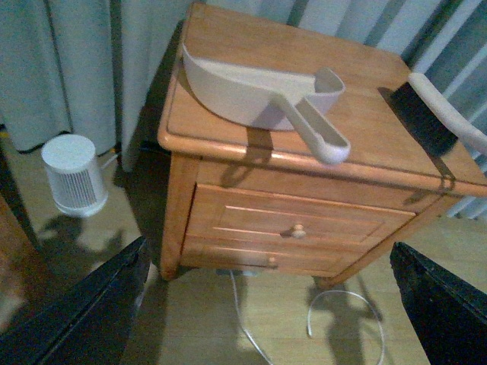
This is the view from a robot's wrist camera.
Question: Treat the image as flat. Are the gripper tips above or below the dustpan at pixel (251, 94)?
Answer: below

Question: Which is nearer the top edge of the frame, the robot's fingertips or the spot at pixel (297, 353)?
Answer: the robot's fingertips

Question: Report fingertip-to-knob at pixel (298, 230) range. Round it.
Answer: about 16 inches

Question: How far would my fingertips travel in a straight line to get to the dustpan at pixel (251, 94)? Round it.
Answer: about 11 inches

